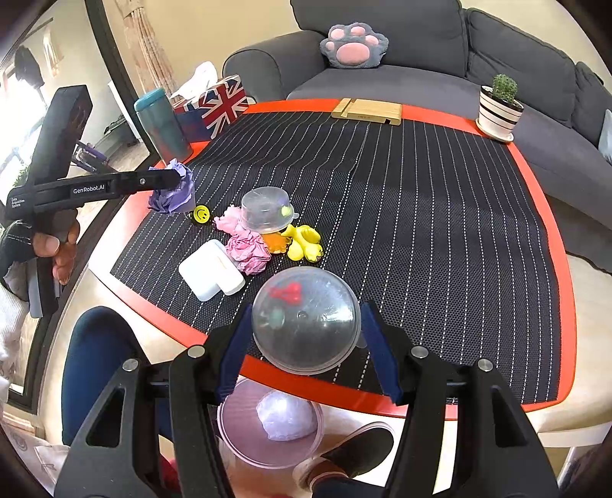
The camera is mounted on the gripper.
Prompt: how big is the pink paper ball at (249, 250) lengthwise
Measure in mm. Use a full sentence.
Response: Taking its longest dimension, the pink paper ball at (249, 250) measures about 43 mm.

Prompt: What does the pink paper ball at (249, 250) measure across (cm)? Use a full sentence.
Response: Side to side, the width of the pink paper ball at (249, 250) is about 3.0 cm.

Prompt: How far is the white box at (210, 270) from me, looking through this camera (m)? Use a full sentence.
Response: The estimated depth of the white box at (210, 270) from the camera is 0.212 m.

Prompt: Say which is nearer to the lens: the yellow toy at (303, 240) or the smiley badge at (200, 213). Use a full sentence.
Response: Between the yellow toy at (303, 240) and the smiley badge at (200, 213), the one closer to the camera is the yellow toy.

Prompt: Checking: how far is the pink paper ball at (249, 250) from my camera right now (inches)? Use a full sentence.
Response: The distance between the lens and the pink paper ball at (249, 250) is 7.9 in.

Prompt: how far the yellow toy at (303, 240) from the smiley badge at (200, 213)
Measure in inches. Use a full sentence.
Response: The yellow toy at (303, 240) and the smiley badge at (200, 213) are 5.6 in apart.

